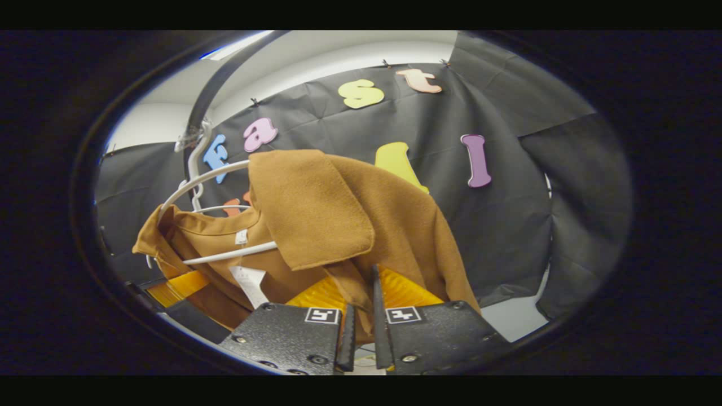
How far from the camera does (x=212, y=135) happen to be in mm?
1087

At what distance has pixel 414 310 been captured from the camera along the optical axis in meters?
0.078

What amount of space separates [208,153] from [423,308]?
171.9 centimetres

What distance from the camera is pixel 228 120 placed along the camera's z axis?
102.7 cm

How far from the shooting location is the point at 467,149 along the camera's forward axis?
0.764 metres

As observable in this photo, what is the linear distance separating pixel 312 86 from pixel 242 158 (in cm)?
73.3

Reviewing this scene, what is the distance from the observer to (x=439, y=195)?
865 millimetres

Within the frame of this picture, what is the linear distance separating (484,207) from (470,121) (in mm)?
540

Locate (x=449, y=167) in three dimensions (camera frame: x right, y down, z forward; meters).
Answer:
(0.470, -0.303, 0.816)

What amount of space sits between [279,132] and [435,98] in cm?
96.1

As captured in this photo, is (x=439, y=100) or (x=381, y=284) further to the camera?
(x=439, y=100)

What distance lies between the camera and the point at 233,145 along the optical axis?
1.072 m

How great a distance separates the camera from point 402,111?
800 mm

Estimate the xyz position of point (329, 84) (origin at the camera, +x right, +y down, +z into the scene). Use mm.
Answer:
(-164, -943, 832)

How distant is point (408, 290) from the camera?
0.105 m

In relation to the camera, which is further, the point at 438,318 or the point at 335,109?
the point at 335,109

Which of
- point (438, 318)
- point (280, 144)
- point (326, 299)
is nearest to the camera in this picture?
point (438, 318)

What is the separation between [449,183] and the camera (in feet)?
2.747

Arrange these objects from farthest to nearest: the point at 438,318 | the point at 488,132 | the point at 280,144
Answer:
the point at 280,144, the point at 488,132, the point at 438,318

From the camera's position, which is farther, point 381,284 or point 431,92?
point 431,92

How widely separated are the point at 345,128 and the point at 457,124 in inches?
23.75

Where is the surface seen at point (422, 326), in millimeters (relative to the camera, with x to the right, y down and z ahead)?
(29, 52, 65)
